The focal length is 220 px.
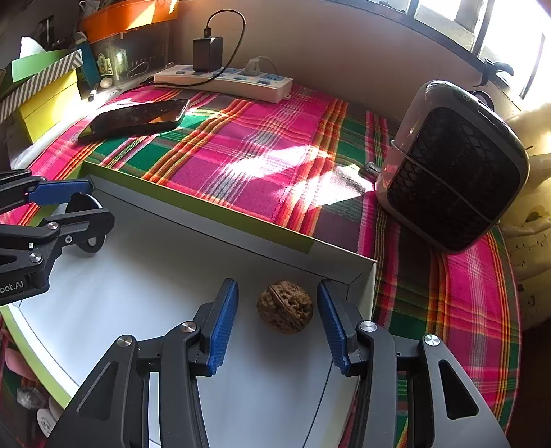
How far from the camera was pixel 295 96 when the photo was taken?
32.8cm

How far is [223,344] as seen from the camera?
8.1 centimetres

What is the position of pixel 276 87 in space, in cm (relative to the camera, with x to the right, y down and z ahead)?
(0.1, -19.7, 27.7)

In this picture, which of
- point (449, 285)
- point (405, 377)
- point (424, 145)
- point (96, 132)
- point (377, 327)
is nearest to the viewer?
point (377, 327)

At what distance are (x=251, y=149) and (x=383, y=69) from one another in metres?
0.316

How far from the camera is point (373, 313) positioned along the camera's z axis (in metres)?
0.133

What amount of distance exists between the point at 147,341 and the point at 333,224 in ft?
0.494

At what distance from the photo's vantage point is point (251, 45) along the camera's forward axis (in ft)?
1.181

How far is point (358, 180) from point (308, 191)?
0.198ft

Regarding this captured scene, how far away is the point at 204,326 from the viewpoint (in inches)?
3.07

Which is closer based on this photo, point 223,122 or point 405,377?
point 405,377

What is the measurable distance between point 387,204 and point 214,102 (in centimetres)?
26.8

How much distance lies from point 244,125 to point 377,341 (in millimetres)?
247

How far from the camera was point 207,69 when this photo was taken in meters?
0.302

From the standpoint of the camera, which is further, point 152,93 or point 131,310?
point 152,93

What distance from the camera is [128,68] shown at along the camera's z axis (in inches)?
13.25

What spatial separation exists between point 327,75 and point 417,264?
37.9cm

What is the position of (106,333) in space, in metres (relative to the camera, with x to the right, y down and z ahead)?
(-0.107, 0.068, 0.096)

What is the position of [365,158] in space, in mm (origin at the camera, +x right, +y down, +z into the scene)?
(108, -80, 243)

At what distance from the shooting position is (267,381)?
10.0cm

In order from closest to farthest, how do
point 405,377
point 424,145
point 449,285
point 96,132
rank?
point 405,377
point 424,145
point 449,285
point 96,132

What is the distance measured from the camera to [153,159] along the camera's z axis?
0.623ft

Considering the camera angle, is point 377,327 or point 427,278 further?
point 427,278
